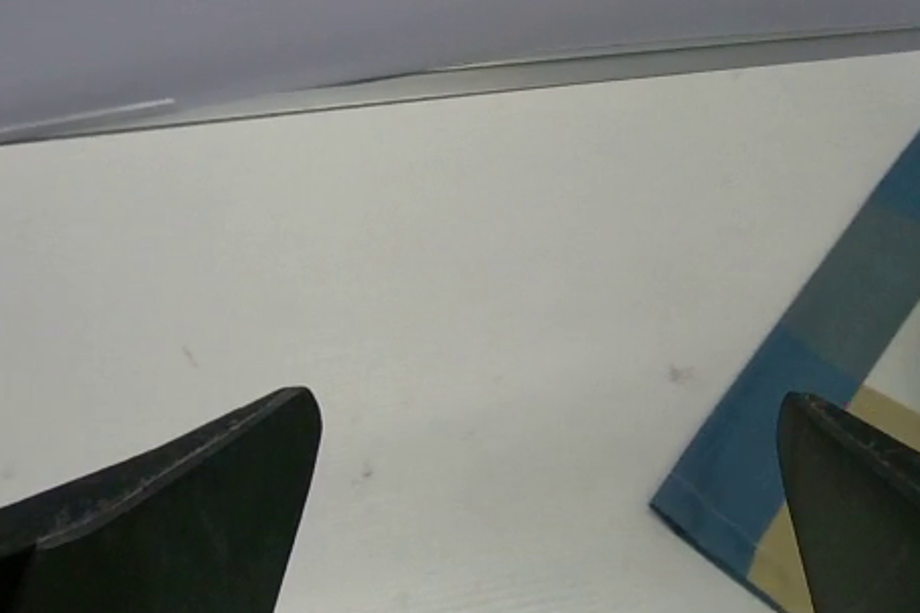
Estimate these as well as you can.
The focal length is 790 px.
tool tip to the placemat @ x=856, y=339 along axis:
9 inches
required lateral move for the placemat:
right
